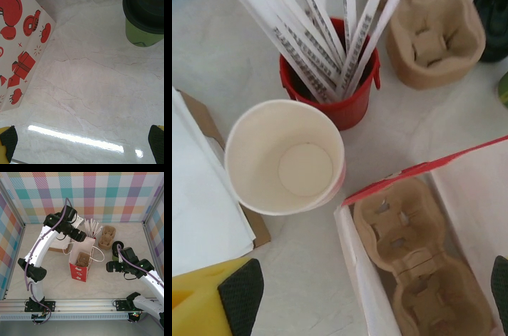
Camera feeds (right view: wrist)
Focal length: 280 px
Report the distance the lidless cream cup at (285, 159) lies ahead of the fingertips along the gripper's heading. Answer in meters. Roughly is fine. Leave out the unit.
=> 0.21
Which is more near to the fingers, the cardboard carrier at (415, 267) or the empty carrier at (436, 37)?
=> cardboard carrier
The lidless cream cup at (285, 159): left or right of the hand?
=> left
